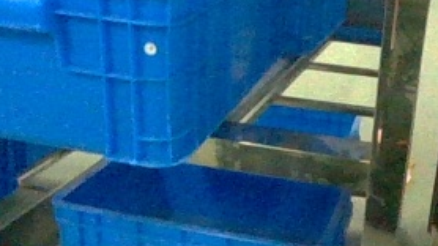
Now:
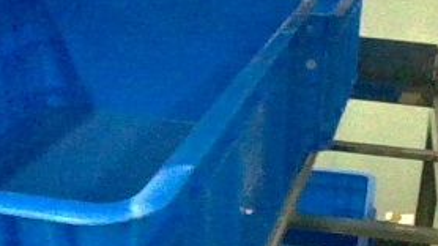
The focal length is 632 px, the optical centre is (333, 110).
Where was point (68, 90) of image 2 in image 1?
hidden
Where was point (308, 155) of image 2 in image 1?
[294, 60]
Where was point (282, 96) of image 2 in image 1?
out of view
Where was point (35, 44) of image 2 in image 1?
out of view
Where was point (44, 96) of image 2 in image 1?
hidden
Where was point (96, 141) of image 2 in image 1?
hidden
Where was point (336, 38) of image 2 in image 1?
out of view
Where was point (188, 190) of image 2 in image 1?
out of view
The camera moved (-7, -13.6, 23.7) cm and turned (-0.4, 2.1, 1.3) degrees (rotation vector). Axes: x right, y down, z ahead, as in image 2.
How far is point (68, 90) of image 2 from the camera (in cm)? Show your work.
In image 1: hidden, so can't triangulate
Depth: about 71.3 cm
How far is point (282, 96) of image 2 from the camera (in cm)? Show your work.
In image 1: out of view, so can't triangulate
Depth: about 52.0 cm
